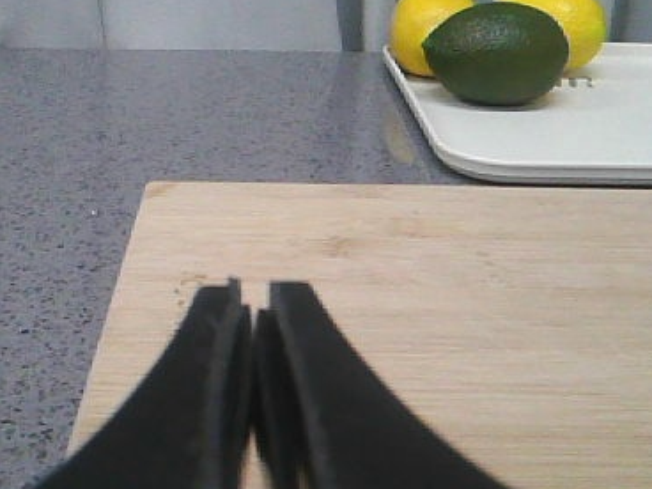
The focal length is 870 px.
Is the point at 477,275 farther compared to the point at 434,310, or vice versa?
the point at 477,275

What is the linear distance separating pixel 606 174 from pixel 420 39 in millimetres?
185

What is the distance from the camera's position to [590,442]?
9.54 inches

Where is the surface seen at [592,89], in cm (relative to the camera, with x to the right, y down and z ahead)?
(18.0, -10.6, 59.9)

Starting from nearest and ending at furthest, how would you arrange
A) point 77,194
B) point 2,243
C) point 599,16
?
point 2,243 → point 77,194 → point 599,16

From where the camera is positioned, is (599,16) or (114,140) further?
(599,16)

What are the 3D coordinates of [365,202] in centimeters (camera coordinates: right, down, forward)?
(1.7, -1.8, 37.3)

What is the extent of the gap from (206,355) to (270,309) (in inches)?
0.69

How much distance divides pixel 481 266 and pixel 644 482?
112 mm

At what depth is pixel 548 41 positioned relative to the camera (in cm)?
52.4

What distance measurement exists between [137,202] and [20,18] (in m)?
0.32

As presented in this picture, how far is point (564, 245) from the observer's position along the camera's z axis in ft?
1.14

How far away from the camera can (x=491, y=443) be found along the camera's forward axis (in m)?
0.24

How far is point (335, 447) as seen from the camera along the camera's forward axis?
0.258 feet

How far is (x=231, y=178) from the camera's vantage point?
43.3 centimetres

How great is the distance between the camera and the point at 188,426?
8.3 cm

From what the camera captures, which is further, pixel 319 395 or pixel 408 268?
pixel 408 268

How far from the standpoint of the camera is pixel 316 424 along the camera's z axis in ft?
0.27

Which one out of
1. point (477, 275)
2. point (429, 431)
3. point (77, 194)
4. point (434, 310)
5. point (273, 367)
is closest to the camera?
point (429, 431)

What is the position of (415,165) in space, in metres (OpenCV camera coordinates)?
(0.047, -0.042, 0.463)

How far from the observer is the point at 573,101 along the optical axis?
0.57 meters

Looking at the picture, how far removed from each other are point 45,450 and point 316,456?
0.620 ft

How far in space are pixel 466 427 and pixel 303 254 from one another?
0.10m
